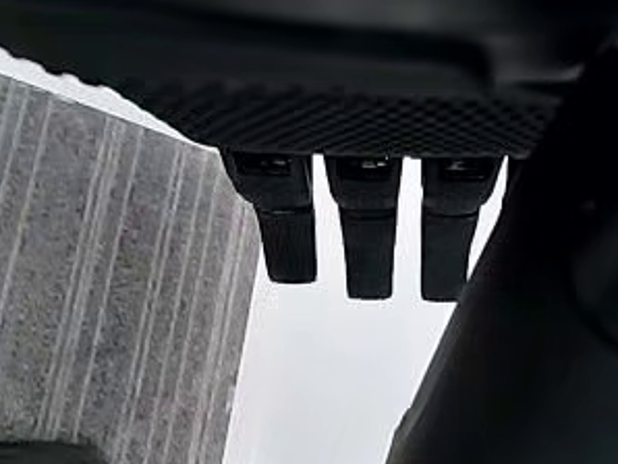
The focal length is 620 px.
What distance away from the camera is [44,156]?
64.5 cm

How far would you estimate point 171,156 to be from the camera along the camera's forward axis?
27.23 inches

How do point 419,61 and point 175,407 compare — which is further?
point 175,407

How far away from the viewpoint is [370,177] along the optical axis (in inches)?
4.70

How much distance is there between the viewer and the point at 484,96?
0.065m

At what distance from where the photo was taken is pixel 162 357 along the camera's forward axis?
0.636m

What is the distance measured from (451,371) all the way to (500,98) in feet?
0.096

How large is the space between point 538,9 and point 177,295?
24.83 inches

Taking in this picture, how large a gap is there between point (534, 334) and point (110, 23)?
45mm

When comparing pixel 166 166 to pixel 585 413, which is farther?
pixel 166 166

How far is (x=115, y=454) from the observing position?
59.8 centimetres

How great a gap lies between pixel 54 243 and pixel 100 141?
11.0 centimetres

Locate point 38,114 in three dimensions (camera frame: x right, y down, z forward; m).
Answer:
(-0.244, -0.103, 0.653)

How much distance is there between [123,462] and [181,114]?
58.7 centimetres

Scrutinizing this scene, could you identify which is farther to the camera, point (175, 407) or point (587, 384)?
point (175, 407)

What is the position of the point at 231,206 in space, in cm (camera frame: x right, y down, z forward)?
(-7.9, -2.6, 70.5)

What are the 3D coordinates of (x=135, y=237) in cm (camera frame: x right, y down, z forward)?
(-16.6, 0.8, 65.7)

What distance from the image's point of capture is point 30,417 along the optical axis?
582 mm

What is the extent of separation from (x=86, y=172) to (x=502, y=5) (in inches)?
25.44

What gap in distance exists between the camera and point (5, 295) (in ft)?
1.977

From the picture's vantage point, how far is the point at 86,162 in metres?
0.659
